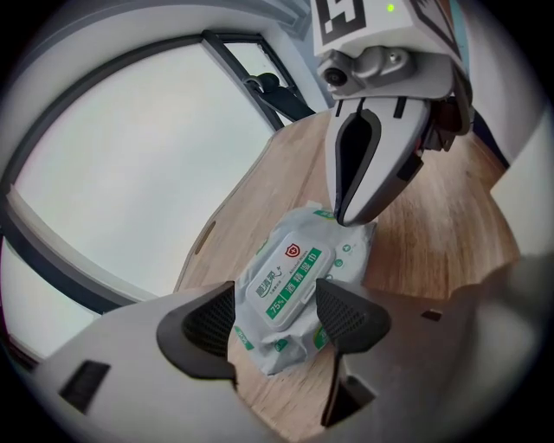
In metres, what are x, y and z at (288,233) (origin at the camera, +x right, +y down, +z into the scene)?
(0.015, 0.017, 0.161)

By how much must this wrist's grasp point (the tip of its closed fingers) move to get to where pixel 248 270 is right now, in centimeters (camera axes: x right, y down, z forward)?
(-4.3, 1.2, 4.8)

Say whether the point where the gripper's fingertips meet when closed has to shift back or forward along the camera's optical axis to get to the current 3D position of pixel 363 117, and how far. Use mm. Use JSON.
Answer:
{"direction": "back", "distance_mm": 40}

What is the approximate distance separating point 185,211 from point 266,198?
57.8 cm

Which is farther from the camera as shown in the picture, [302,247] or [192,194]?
[192,194]

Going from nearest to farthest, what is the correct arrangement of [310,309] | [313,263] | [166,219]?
[310,309], [313,263], [166,219]

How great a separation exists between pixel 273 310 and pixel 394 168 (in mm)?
143

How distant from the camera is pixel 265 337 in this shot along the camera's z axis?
3.77 inches

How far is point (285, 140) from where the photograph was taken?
0.487 meters

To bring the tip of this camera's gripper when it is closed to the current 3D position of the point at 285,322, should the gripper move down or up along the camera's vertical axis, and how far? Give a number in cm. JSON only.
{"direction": "down", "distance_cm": 3.6}

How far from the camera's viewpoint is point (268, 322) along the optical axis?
0.336 feet

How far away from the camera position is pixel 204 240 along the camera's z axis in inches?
14.80

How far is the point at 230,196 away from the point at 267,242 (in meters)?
0.336

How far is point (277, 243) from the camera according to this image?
0.159 m

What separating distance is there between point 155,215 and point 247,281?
2.270 feet

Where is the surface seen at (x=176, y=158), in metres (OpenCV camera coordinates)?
(-0.545, -0.331, 0.569)

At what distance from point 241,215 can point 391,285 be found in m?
0.321

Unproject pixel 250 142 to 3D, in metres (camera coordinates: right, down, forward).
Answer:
(-0.204, -0.608, 0.930)

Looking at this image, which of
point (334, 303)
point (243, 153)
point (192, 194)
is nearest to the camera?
point (334, 303)

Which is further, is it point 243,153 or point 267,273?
point 243,153

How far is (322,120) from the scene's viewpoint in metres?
0.421

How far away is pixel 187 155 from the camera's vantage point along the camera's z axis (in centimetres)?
61.2

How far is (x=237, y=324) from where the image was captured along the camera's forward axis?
0.121 meters

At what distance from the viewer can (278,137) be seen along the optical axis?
0.573 meters

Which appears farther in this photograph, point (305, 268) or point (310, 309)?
point (305, 268)

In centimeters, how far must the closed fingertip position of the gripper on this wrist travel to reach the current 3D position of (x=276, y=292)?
2.0

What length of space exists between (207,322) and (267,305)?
79 mm
